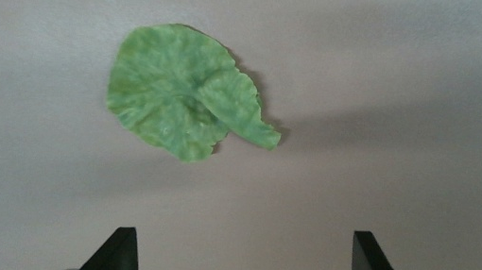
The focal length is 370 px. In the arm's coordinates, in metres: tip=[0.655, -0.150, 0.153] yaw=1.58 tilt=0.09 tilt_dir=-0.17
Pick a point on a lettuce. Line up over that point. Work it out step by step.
Lettuce: pixel (186, 92)
Going straight down, the gripper lands at: (259, 150)
Error right in the image ≈ -0.059 m
Error up in the image ≈ 0.054 m
Image right, in the arm's axes = (cos(yaw), sin(yaw)) = (cos(1.58), sin(1.58)) = (-0.009, 1.000)
Image up, in the arm's axes = (-sin(yaw), cos(yaw)) = (-1.000, -0.009)
Move = error right * image right + error up * image up = -0.059 * (-0.009, 1.000) + 0.054 * (-1.000, -0.009) = (-0.053, -0.059) m
Target = tip + move = (0.655, -0.150) + (-0.053, -0.059) = (0.602, -0.209) m
Length of the move = sqrt((-0.053)^2 + (-0.059)^2) = 0.079 m
Lined up before the move (within 0.02 m)? 0.079 >= 0.02, so no
